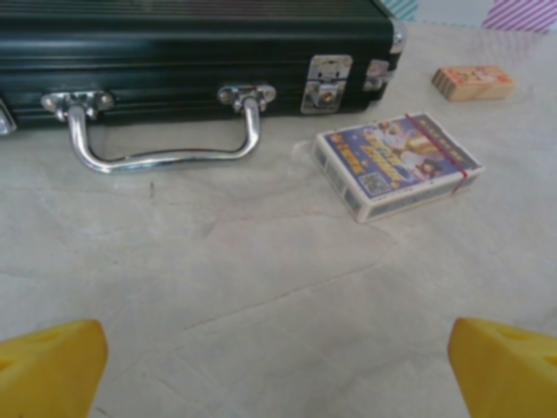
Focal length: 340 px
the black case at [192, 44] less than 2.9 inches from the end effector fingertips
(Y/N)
N.
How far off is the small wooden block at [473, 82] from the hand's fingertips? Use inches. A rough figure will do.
11 inches.
